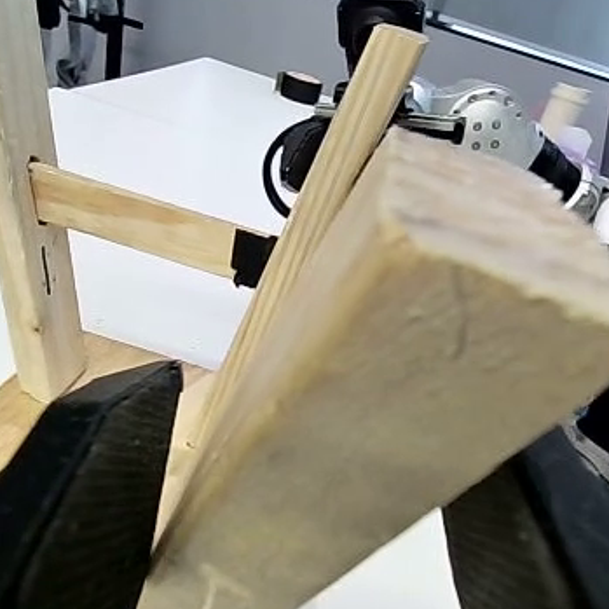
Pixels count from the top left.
* **the crossbar depth estimate:** 257 millimetres.
* **estimated width of the crossbar:** 28 millimetres.
* **max dimension of the crossbar:** 98 millimetres.
